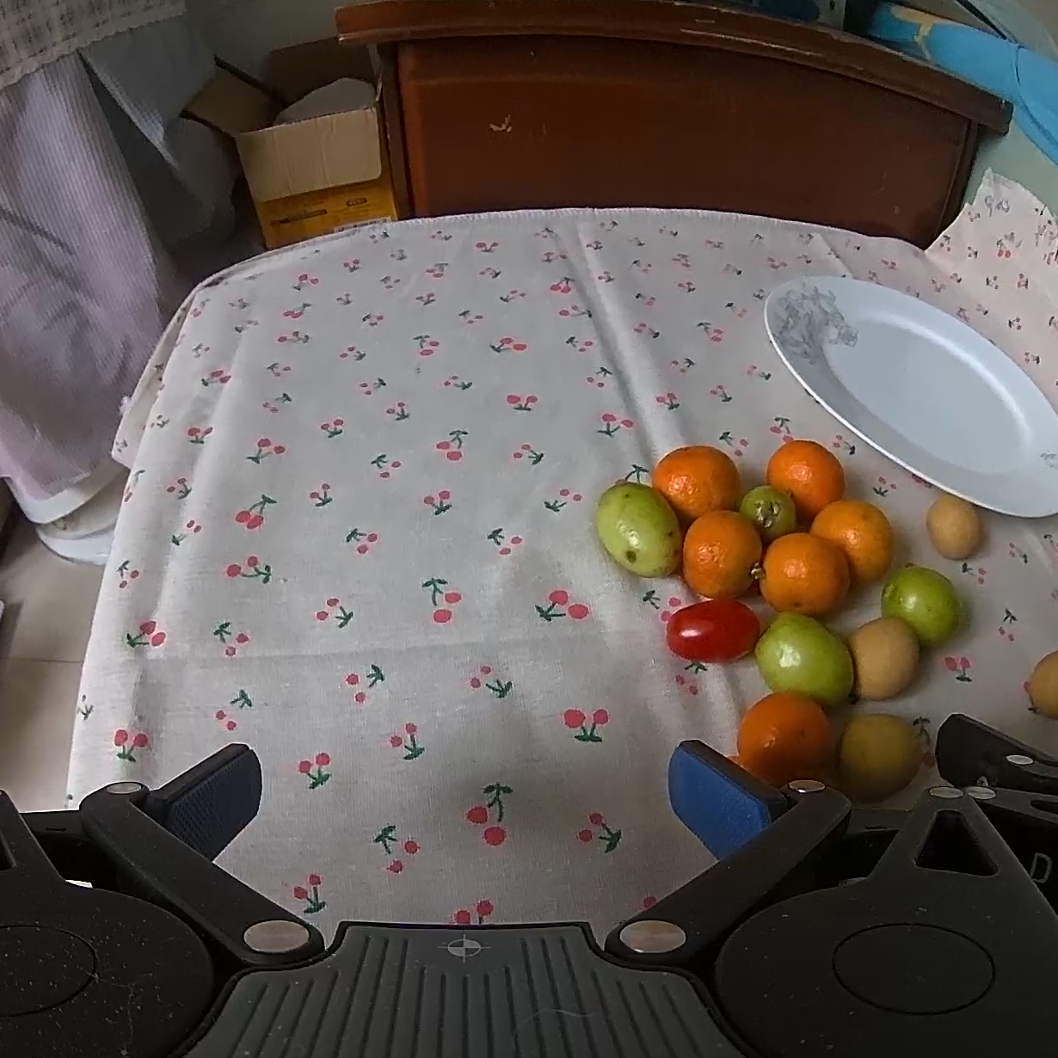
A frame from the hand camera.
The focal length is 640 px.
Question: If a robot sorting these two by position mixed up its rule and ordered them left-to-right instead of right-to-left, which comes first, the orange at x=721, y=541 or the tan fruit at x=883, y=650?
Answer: the orange

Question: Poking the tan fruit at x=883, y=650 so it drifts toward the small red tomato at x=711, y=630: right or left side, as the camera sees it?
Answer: right

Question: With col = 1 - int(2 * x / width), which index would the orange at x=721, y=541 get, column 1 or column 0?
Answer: column 0

